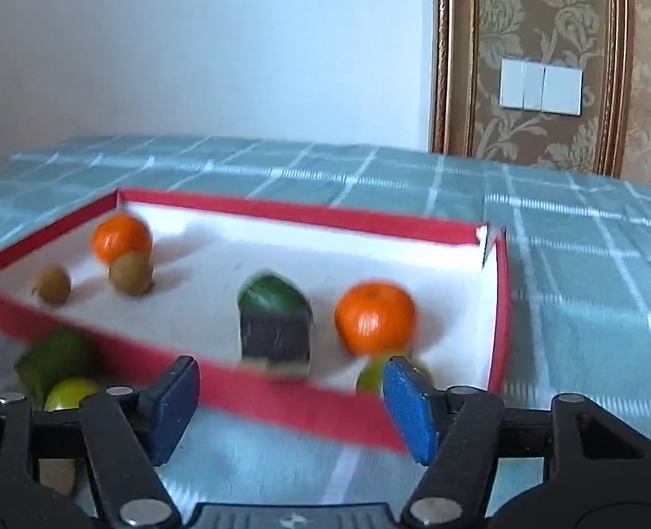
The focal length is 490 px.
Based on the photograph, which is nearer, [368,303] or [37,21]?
[368,303]

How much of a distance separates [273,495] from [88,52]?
100.7cm

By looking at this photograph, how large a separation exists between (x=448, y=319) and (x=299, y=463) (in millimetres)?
140

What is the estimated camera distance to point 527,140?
0.873 meters

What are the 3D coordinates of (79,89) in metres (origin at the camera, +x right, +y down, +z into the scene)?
(-0.523, -0.375, 0.919)

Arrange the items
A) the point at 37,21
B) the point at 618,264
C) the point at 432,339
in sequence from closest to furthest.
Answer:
1. the point at 432,339
2. the point at 618,264
3. the point at 37,21

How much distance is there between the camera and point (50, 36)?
0.868m

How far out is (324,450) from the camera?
7.94 inches

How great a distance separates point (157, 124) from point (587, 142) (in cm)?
87.9

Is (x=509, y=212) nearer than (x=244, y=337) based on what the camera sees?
No

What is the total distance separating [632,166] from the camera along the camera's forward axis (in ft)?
3.089

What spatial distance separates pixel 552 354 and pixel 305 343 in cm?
14.7

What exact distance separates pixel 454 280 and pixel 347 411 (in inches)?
6.68

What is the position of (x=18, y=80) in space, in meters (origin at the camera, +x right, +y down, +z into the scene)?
(-0.688, -0.415, 0.903)

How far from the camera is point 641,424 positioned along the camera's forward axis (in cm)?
20.5

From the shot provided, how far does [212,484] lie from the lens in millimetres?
181

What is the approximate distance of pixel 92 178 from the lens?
56.0 cm

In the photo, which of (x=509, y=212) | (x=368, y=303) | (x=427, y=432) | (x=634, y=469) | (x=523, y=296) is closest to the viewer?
(x=634, y=469)

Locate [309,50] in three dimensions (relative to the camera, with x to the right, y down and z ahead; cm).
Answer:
(-2.7, -41.2, 89.1)

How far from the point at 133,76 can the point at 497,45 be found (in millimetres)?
719

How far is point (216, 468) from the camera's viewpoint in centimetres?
18.9

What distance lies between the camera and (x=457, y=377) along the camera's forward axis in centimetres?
24.3
